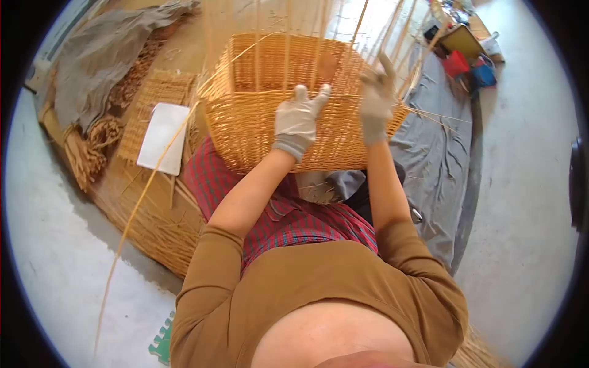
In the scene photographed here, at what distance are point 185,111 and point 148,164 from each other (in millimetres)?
314

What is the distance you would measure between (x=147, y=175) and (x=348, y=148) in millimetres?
906

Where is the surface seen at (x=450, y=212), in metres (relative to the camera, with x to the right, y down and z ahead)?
(1.002, 0.184, 0.912)

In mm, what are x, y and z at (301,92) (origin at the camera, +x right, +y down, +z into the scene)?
(11, -187, 356)

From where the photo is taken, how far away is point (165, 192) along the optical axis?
75.3cm

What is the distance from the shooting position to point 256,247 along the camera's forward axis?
1.609 feet

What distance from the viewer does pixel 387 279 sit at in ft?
0.69

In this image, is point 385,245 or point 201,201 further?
point 201,201

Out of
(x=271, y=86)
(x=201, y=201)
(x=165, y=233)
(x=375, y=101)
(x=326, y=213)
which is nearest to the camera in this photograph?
(x=375, y=101)

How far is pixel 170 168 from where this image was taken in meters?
0.77

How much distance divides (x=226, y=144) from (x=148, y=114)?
27.13 inches

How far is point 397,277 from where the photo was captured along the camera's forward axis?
212 mm

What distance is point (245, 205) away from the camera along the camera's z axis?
13.25 inches

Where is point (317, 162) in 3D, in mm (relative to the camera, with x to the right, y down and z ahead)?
(74, -71, 629)

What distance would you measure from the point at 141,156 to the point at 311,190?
34.60 inches

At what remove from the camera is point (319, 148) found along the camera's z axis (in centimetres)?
56.7

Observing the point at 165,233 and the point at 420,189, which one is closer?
the point at 165,233

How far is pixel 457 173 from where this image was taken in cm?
93.2

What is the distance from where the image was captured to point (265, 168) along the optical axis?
1.159ft

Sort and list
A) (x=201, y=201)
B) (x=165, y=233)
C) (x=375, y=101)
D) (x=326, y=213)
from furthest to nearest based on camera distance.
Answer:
(x=165, y=233) > (x=326, y=213) > (x=201, y=201) > (x=375, y=101)

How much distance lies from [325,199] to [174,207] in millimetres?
752

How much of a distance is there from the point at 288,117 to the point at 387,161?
21.7 centimetres

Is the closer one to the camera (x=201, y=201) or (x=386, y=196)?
(x=386, y=196)
